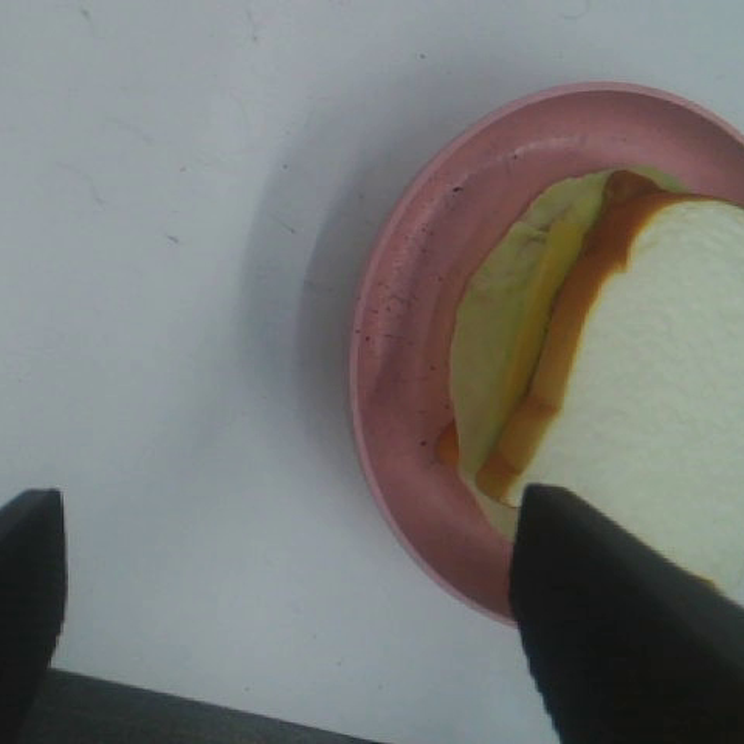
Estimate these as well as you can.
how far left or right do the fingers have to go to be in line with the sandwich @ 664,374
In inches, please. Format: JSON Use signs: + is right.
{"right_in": 5.4}
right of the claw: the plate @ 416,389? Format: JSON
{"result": true}
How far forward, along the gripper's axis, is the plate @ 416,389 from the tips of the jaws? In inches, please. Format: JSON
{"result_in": 7.1}
